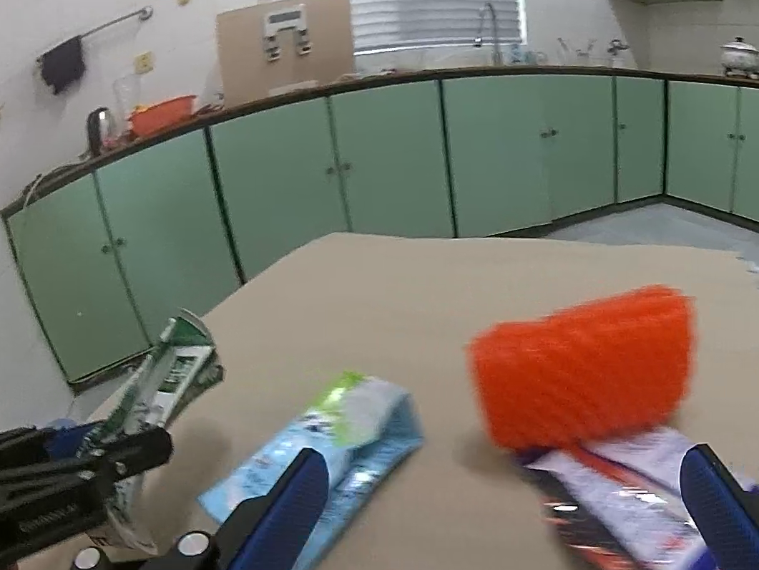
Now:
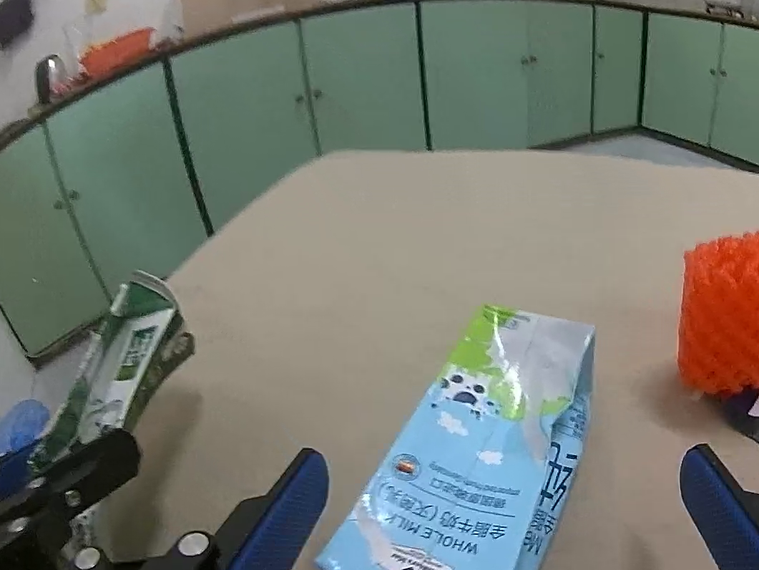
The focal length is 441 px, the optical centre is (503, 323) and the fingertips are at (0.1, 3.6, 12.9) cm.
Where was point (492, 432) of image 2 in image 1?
[326, 453]
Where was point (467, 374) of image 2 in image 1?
[321, 414]
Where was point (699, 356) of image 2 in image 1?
[491, 417]
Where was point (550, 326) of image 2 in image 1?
[382, 387]
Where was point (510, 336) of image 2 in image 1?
[355, 392]
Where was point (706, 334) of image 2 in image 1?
[492, 399]
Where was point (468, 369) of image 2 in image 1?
[323, 411]
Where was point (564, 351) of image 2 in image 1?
[384, 406]
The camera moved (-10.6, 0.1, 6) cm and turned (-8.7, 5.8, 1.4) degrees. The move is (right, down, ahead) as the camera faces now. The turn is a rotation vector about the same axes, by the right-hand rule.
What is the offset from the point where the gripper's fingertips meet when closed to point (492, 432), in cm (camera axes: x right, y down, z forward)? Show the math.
In image 1: (326, 453)
Lens distortion: too large to triangulate
Depth by eye ≈ 12.7 cm
Right of the camera = (x − centre x) × depth / focal length = (492 − 503) × 12.7 / 441 = -0.3 cm
Down from the camera = (y − centre y) × depth / focal length = (432 − 323) × 12.7 / 441 = 3.1 cm
From the fingertips = (right, down, depth) − fingertips = (-0.3, 3.1, 12.7) − (0.1, 3.6, 12.9) = (-0.4, -0.5, -0.2) cm
Would closing now pinch that exact spot? yes
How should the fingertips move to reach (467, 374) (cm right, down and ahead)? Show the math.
In image 1: (321, 414)
Lens distortion: too large to triangulate
Depth by eye ≈ 14.3 cm
Right of the camera = (x − centre x) × depth / focal length = (467 − 503) × 14.3 / 441 = -1.2 cm
Down from the camera = (y − centre y) × depth / focal length = (374 − 323) × 14.3 / 441 = 1.7 cm
From the fingertips = (right, down, depth) − fingertips = (-1.2, 1.7, 14.3) − (0.1, 3.6, 12.9) = (-1.3, -1.9, 1.4) cm
Would closing now pinch that exact spot? no
